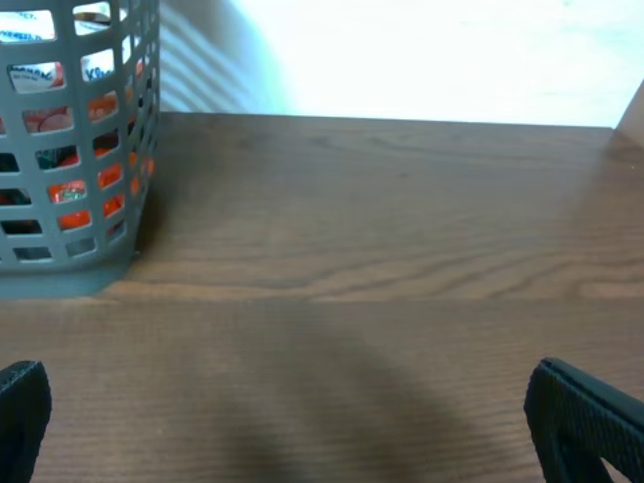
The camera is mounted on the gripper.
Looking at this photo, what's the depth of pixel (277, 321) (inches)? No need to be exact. 12 inches
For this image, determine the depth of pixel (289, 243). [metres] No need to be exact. 0.38 metres
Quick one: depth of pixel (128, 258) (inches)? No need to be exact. 13 inches
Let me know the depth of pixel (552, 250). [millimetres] 418 millimetres
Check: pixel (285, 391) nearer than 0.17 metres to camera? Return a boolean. false
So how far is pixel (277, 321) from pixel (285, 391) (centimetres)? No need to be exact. 6 centimetres
